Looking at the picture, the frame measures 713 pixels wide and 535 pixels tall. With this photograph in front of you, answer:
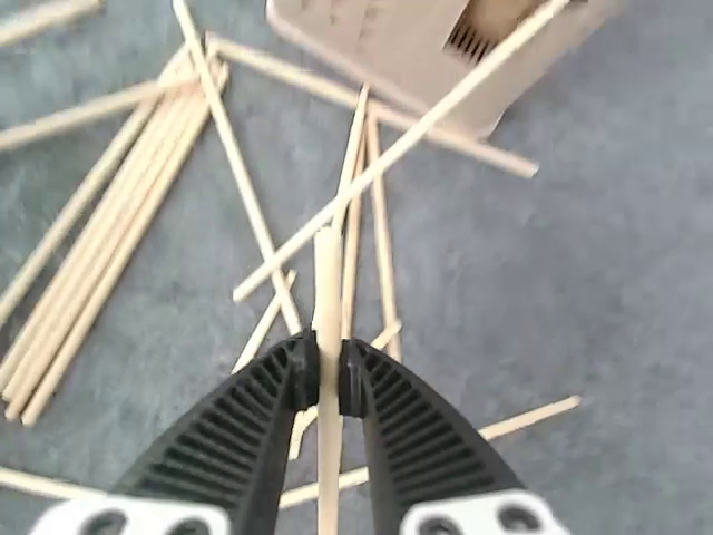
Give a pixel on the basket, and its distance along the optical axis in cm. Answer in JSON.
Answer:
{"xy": [379, 46], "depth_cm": 24.9}

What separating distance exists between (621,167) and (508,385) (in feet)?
0.48

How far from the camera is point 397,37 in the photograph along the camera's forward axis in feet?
0.78

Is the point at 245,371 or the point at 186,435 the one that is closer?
the point at 186,435

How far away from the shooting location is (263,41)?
270 mm

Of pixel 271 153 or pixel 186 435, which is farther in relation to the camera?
pixel 271 153

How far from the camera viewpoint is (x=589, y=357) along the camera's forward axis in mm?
285

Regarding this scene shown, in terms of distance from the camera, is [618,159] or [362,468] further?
[618,159]

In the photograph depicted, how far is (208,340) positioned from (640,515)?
0.25 m

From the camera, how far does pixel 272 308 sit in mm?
254

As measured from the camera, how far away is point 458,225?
0.28m

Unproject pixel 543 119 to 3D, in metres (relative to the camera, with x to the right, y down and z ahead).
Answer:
(0.103, -0.087, 0.296)

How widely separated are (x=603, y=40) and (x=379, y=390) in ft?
0.96

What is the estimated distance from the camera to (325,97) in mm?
274

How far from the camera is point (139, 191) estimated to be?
249 millimetres

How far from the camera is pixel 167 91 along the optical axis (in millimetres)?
256

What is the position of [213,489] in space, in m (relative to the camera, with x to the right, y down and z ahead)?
(-0.025, 0.036, 0.081)

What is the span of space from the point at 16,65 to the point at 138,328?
14.5 centimetres
